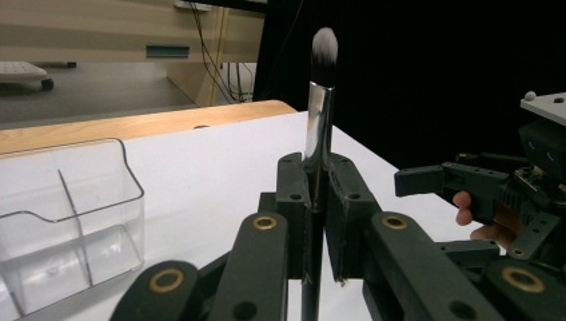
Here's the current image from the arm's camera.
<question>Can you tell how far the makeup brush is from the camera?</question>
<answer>Approx. 0.09 m.</answer>
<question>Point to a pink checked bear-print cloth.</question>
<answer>Not found.</answer>
